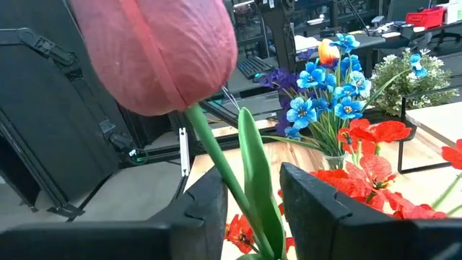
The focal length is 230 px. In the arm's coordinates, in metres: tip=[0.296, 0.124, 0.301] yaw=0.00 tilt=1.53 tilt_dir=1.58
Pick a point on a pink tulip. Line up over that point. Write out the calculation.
Pink tulip: at (160, 50)
Going straight down, the gripper lands at: (258, 169)
Offset right in the picture: about -0.018 m
Offset up in the picture: about -0.017 m, after correcting for the viewing angle (in raw pixels, the point is above the landing spot)
Picture right, in the arm's axes = (cos(yaw), sin(yaw)) = (cos(0.00), sin(0.00)) = (1.000, 0.000)
Picture up, in the arm's axes = (-sin(yaw), cos(yaw)) = (0.000, 1.000)
Move = offset right * picture right + offset up * picture up = -0.018 * (1.000, 0.000) + (-0.017) * (0.000, 1.000) = (-0.018, -0.017) m
New position = tip + move = (0.296, 0.124) + (-0.018, -0.017) = (0.278, 0.107) m
Length of the move = sqrt((-0.018)^2 + (-0.017)^2) = 0.025 m
Lined up already (within 0.02 m)? 0.025 >= 0.02, so no
